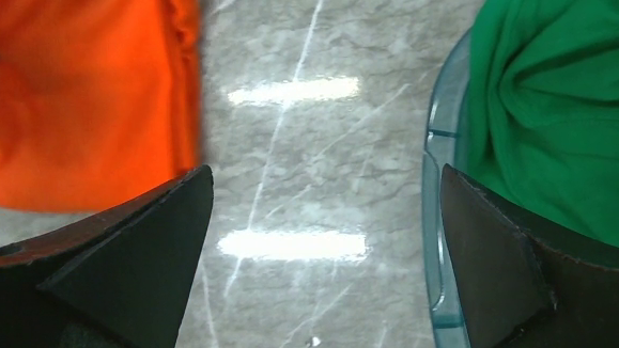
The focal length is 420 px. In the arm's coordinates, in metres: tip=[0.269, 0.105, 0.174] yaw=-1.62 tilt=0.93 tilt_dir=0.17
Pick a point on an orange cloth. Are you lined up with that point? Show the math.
Orange cloth: at (93, 75)
Spot straight below the gripper: (396, 156)
Offset right in the picture ~ -0.258 m
Offset up in the picture ~ 0.067 m
Picture right, in the arm's axes = (cos(yaw), sin(yaw)) = (cos(-1.62), sin(-1.62)) = (-0.049, -0.999)
Picture up, in the arm's axes = (-sin(yaw), cos(yaw)) = (0.999, -0.049)
Move = offset right * picture right + offset up * picture up = -0.258 * (-0.049, -0.999) + 0.067 * (0.999, -0.049) = (0.080, 0.254) m
New position = tip + move = (0.269, 0.105) + (0.080, 0.254) = (0.349, 0.359) m
Length of the move = sqrt(0.080**2 + 0.254**2) = 0.266 m
Lined up (within 0.02 m)? 0.266 >= 0.02, so no
